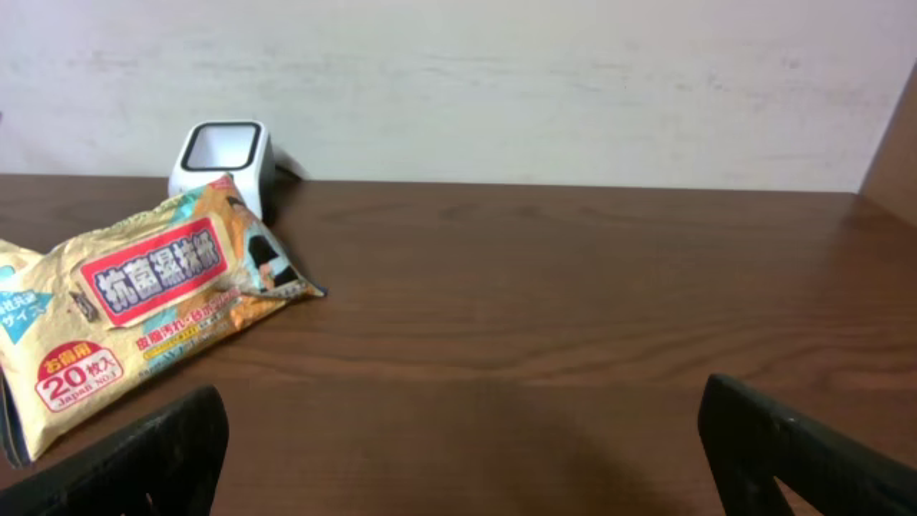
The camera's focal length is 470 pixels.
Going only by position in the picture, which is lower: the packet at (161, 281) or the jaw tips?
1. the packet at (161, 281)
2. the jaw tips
2

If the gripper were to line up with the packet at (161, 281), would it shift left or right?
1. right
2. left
2

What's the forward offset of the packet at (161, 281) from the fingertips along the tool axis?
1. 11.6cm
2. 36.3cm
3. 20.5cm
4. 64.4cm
3

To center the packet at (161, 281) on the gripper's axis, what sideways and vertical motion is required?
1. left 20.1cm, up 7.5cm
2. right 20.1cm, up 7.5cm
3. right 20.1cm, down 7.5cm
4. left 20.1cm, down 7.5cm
4

